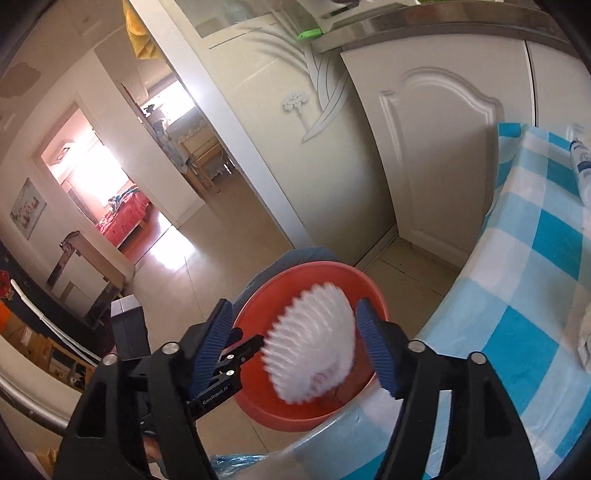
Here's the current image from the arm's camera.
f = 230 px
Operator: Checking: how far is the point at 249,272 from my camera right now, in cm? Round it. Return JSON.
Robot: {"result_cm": 119}
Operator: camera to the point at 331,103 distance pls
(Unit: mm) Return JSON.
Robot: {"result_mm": 505}
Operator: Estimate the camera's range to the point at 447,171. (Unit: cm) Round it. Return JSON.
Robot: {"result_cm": 40}
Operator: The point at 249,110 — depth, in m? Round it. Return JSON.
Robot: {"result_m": 0.43}
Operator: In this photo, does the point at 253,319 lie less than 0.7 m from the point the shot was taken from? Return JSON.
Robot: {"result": true}
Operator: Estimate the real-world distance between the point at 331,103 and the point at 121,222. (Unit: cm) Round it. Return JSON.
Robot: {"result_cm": 381}
